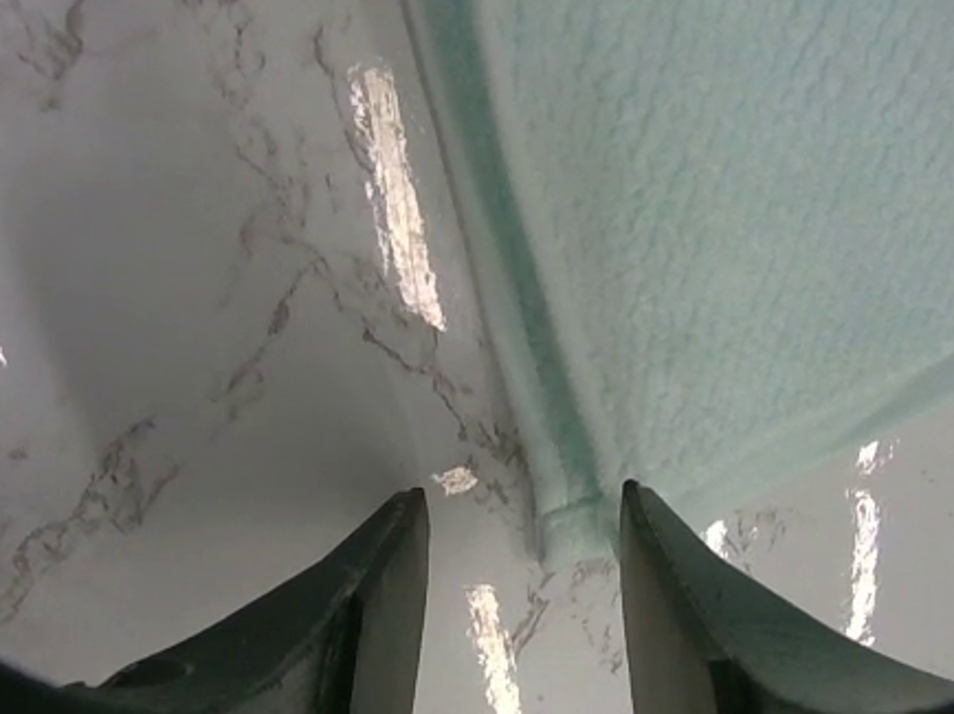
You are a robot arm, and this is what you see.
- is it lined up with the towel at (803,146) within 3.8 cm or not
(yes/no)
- No.
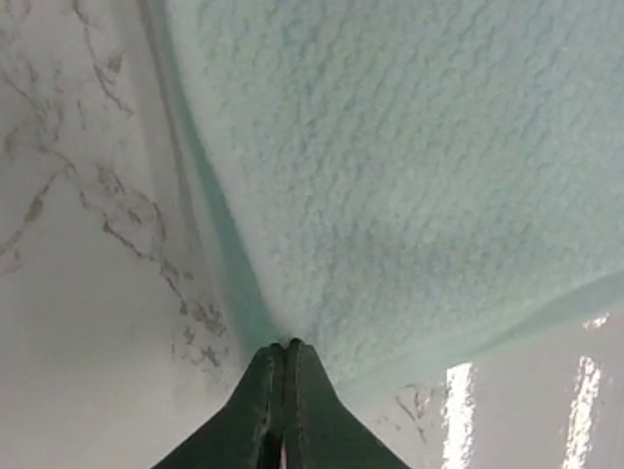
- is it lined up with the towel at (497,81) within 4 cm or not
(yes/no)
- No.
